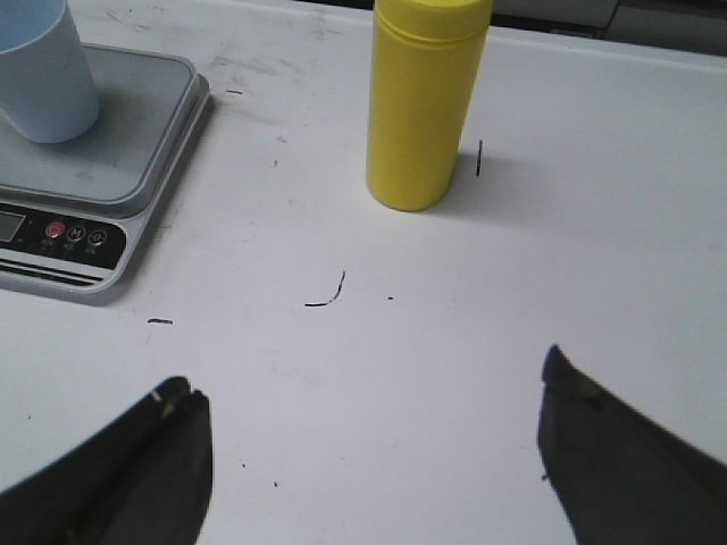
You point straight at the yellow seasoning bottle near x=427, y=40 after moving 1.2 in right and 2.9 in up.
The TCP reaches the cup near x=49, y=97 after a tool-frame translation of 7.7 in left, 1.7 in up and 10.2 in forward.
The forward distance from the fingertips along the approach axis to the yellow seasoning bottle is 8.3 in.
